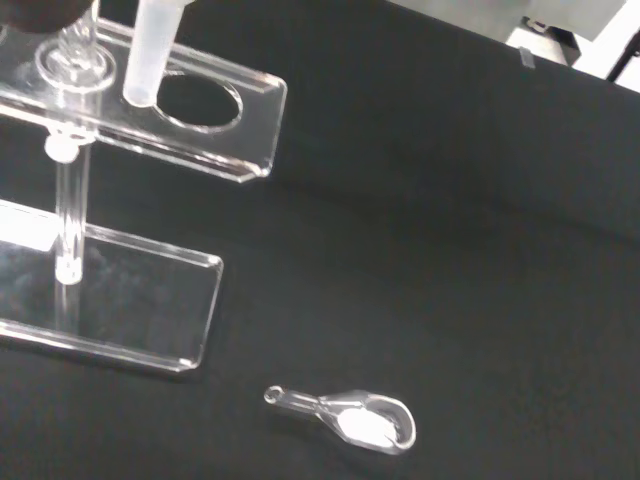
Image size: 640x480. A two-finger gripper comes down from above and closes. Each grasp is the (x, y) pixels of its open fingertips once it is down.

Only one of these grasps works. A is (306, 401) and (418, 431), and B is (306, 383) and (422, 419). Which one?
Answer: A

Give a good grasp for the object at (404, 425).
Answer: [[306, 392], [421, 440]]

